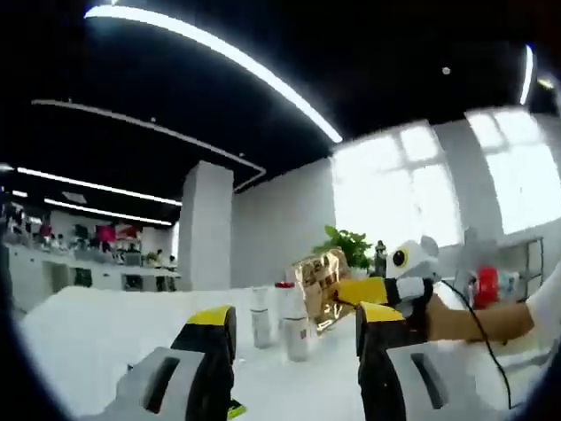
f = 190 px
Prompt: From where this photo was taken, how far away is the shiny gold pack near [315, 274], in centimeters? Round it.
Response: 16 cm

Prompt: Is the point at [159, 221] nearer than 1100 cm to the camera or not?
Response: yes

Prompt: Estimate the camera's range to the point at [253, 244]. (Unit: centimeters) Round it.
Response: 347 cm

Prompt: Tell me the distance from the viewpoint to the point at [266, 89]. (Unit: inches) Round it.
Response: 73 in

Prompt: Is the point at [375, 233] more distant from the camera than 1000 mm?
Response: yes

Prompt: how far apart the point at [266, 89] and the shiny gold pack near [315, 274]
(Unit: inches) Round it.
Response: 88 in

